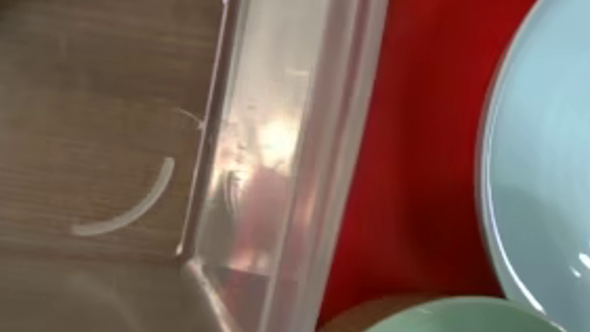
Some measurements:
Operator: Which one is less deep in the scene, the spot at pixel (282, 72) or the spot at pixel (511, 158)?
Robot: spot at pixel (282, 72)
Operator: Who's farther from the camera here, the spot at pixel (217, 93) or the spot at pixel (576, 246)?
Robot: spot at pixel (576, 246)
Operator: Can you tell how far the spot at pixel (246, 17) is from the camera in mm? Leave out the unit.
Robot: 204
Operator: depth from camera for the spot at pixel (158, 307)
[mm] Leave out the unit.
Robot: 227
